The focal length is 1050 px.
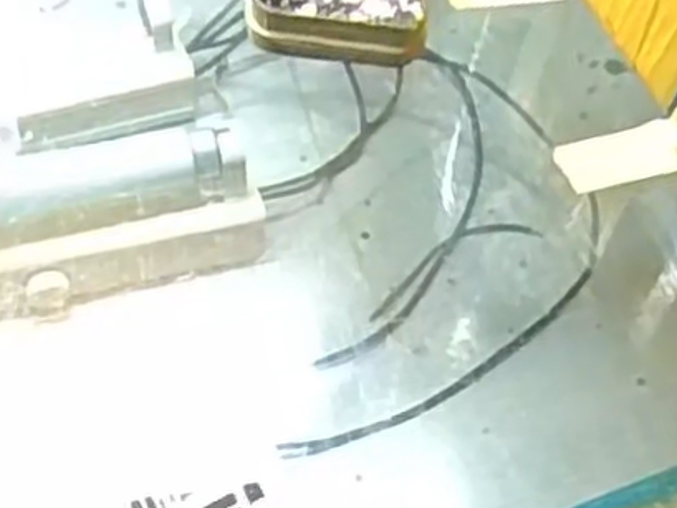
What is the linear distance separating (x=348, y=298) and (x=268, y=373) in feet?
0.190

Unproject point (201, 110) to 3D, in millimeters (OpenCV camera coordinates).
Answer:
(-75, -78, 572)

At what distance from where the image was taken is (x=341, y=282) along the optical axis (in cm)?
51.2

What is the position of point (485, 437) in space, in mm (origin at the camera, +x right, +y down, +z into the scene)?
(64, 80, 464)

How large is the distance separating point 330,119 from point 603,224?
155 mm

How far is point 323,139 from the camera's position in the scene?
1.870 feet

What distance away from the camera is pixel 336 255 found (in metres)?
0.523

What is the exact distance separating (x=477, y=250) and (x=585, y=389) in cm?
8.9

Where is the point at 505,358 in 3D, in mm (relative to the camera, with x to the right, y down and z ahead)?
(77, 48, 493)

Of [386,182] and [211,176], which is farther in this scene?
[386,182]

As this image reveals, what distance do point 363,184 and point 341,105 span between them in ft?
0.181

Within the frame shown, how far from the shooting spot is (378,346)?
1.605 feet

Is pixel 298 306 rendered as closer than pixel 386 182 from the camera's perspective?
Yes

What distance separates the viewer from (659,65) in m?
0.355

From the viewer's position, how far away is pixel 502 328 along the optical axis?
1.649 feet

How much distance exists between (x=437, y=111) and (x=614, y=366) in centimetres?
17.7

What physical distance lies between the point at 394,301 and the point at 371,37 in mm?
183

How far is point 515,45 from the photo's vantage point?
617mm

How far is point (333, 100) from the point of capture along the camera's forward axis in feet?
1.924

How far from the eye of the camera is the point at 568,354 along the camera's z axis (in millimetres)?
500
